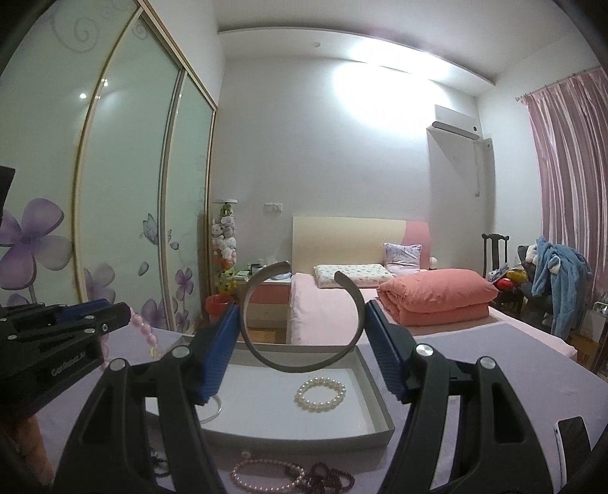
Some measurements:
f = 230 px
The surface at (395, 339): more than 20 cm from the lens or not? no
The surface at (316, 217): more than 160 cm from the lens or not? yes
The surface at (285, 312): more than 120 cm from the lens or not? yes
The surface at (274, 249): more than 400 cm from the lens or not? no
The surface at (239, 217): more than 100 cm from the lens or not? yes
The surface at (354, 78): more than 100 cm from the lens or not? yes
